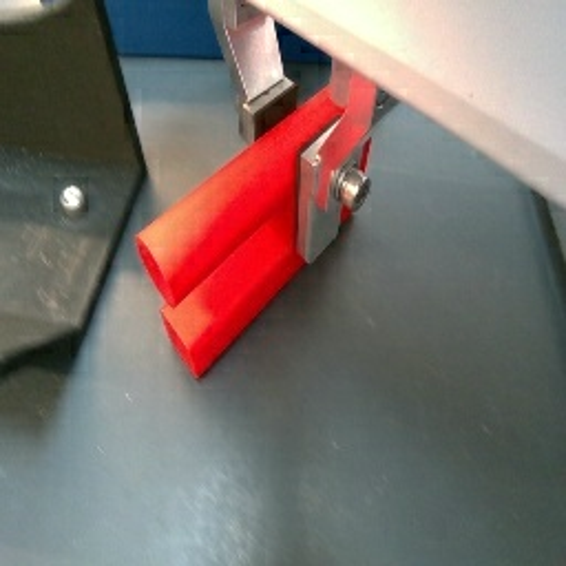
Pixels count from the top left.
Q1. For this image, determine the depth of the point at [518, 434]. (Unit: inches) A rough figure will do. Digits only.
A1. 5

Q2. Need depth of the point at [166, 189] from the camera. (Unit: inches) A rough figure will do. Digits only.
A2. 7

Q3. distance camera the point at [89, 23]
(Unit: inches) A rough figure will do. Digits only.
A3. 5

Q4. How far apart are the point at [89, 23] and the point at [376, 231] in real space, point to point? (Unit: inches) A rough figure will do. Digits only.
A4. 6

